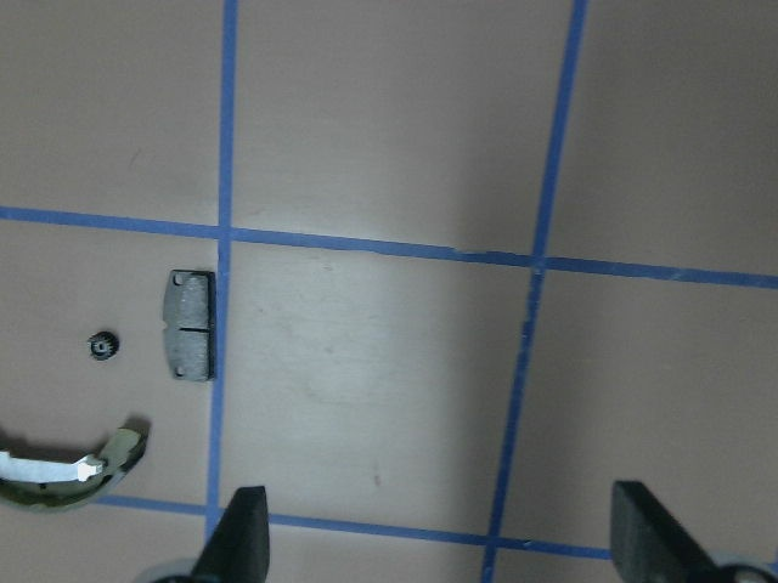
What's the depth of the small black bearing gear seen at 103,345 in this frame? Use cm. Use a full sentence.
The range from the camera to the small black bearing gear seen at 103,345 is 44.7 cm.
Need the left-right offset of the small black bearing gear seen at 103,345 wrt the fingertips. Use cm. Use a full sentence.
Relative to the jaws, the side-to-side position of the small black bearing gear seen at 103,345 is 24.3 cm to the left.
